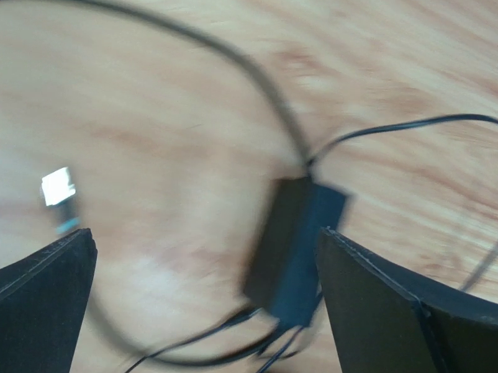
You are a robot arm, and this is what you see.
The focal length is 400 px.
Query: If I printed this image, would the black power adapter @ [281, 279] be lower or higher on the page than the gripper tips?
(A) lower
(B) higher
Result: A
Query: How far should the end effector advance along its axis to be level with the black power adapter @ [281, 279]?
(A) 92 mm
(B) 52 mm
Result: B
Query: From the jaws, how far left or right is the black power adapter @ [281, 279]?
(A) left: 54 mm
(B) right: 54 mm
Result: B
